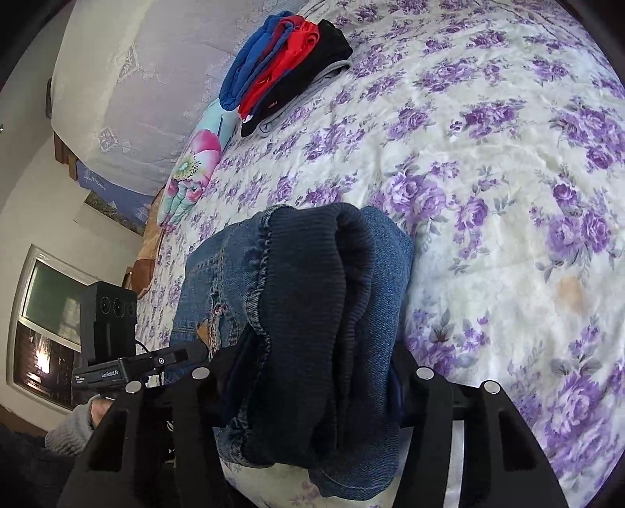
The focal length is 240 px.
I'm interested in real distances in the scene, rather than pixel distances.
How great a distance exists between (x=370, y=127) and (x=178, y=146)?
1.071 meters

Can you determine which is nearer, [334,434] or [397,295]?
[334,434]

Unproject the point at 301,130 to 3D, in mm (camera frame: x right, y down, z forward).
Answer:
(-18, -195, 307)

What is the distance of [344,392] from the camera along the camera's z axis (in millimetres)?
78

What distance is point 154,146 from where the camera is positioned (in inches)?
33.97

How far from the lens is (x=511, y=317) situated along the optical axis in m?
0.076

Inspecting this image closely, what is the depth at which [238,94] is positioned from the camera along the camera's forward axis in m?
0.348

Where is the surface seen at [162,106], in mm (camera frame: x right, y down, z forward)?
(-621, -654, 676)

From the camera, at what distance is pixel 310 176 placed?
24.2cm

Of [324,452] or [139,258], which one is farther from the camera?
[139,258]

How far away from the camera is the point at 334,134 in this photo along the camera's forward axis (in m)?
0.247

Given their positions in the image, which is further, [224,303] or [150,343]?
[150,343]

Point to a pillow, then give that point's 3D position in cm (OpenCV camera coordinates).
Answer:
(195, 164), at (-32.7, -28.0, 56.2)

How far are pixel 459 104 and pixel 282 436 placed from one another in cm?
24.0

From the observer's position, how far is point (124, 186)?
3.443ft

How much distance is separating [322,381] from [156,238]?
1065 millimetres

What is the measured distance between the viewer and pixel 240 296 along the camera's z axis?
108 millimetres

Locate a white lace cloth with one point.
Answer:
(129, 97)

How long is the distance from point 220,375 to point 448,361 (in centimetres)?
9.6
